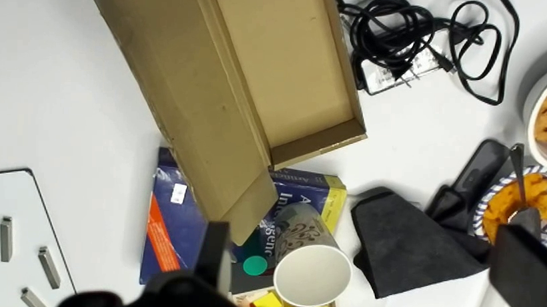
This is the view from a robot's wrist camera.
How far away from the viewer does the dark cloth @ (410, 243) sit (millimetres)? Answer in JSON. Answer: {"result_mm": 667}
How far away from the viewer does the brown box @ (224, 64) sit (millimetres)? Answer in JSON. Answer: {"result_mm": 530}
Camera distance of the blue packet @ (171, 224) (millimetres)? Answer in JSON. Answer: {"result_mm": 605}
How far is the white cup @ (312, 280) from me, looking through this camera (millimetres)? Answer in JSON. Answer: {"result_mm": 541}
